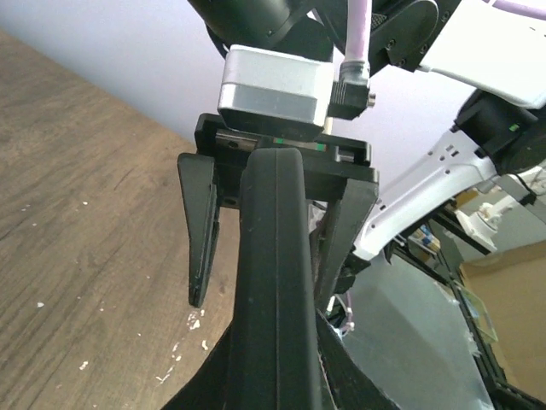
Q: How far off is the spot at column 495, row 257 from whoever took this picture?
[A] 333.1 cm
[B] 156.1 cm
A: [A] 333.1 cm
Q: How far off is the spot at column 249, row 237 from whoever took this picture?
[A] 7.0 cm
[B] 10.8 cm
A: [A] 7.0 cm
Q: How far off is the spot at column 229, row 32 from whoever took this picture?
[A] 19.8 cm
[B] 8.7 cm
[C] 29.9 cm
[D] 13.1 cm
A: [A] 19.8 cm
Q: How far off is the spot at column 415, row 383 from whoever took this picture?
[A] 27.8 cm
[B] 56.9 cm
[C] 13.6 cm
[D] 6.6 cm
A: [B] 56.9 cm
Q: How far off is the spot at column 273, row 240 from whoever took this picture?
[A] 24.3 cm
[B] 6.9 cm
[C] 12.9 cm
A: [B] 6.9 cm
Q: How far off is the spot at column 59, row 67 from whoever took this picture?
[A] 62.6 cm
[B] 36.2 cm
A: [A] 62.6 cm
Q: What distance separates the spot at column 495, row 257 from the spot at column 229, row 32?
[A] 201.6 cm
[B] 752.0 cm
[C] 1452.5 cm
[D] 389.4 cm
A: [D] 389.4 cm
